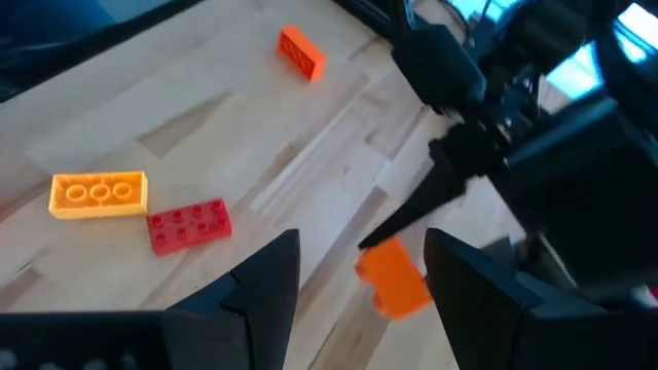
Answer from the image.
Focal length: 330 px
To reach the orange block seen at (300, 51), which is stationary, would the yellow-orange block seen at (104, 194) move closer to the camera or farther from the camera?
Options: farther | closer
farther
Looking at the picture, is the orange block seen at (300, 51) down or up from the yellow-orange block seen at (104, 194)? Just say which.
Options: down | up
up
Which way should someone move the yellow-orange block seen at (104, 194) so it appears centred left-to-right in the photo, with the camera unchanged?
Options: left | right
right
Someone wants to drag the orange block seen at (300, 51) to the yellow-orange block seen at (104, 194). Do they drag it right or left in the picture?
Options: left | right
left
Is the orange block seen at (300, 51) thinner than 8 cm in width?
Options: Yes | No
Yes
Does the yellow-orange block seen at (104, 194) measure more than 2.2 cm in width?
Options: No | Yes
Yes
